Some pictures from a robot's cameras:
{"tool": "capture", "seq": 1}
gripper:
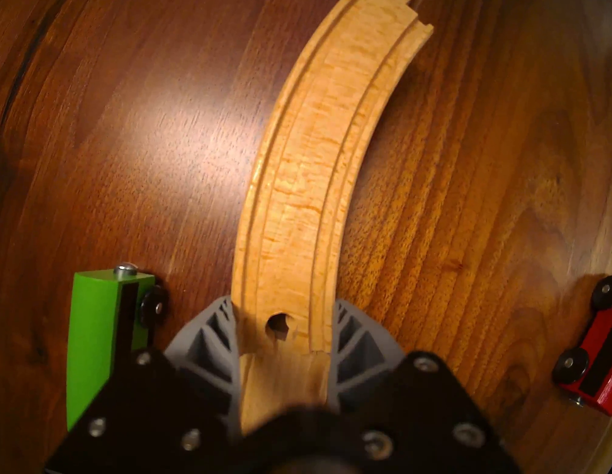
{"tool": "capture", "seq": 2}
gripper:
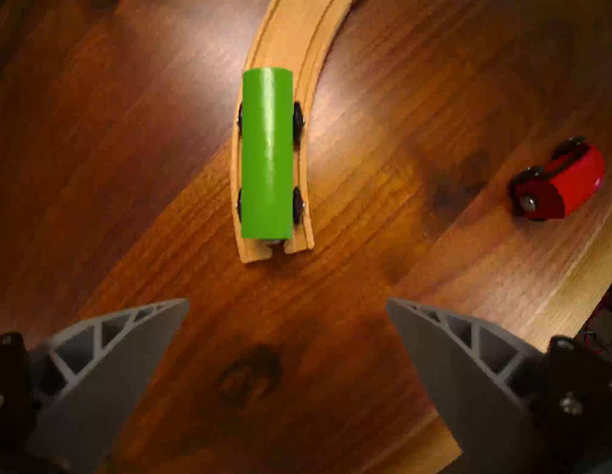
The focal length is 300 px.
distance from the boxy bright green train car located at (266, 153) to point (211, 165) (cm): 6
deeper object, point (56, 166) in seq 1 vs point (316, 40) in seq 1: point (56, 166) in seq 1
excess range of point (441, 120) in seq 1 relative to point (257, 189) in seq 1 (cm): 3
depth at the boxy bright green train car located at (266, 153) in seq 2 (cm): 12
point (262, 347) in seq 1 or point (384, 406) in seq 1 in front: point (384, 406) in seq 1
